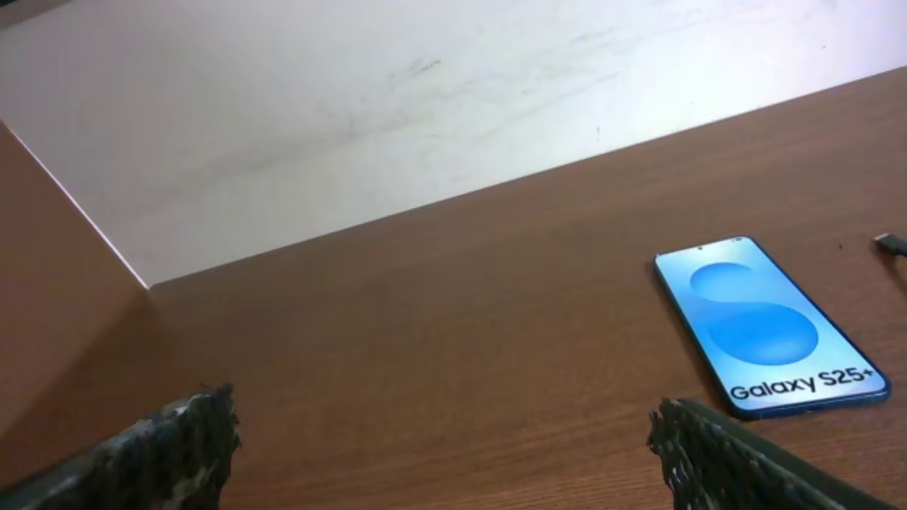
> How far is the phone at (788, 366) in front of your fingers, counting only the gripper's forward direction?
13.4 cm
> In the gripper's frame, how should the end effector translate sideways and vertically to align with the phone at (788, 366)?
right: 19.0 cm and down: 9.7 cm
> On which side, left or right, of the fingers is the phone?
right
